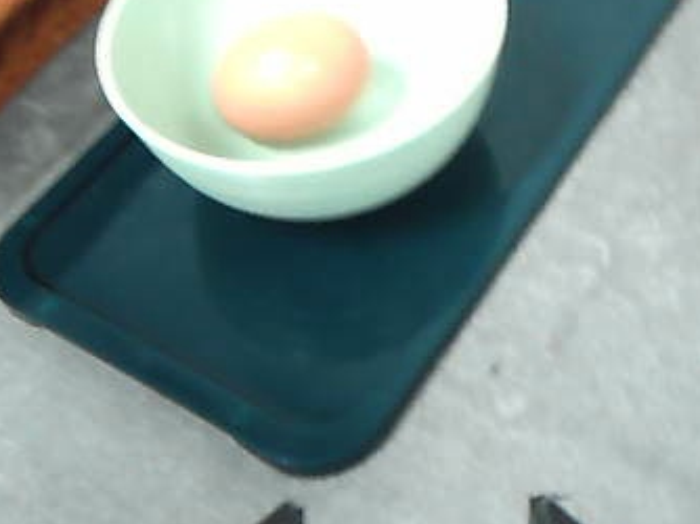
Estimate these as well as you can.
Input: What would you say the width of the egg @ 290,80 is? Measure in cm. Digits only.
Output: 5.5
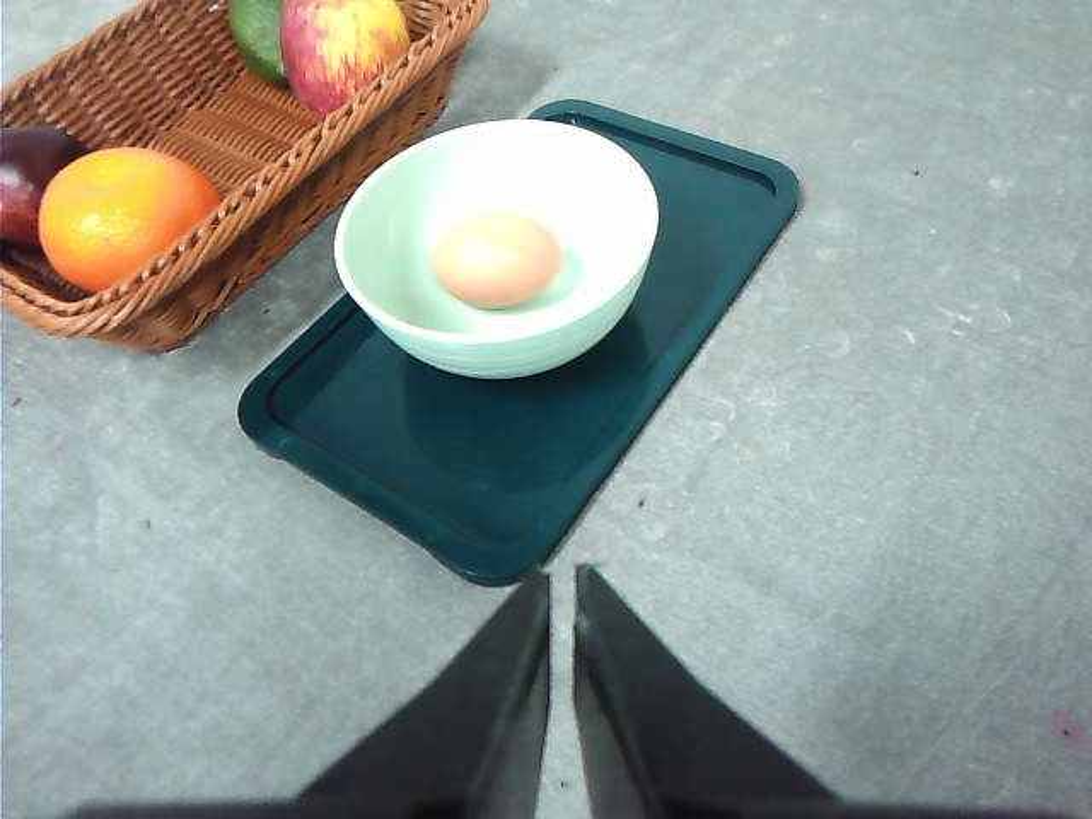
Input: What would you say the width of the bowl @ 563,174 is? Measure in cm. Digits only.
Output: 12.9
